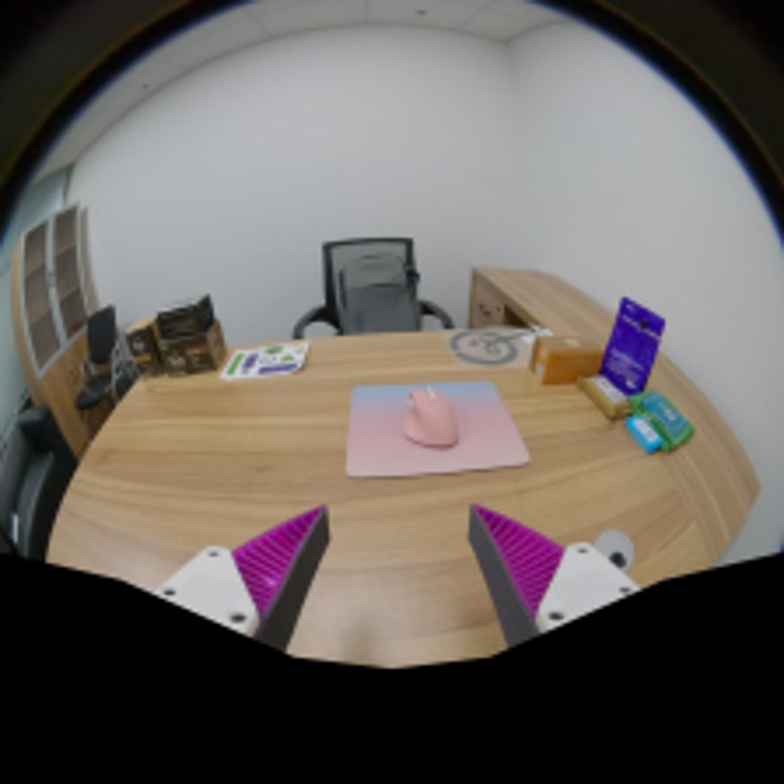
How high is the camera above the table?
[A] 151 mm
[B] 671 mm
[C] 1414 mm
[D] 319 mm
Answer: [D] 319 mm
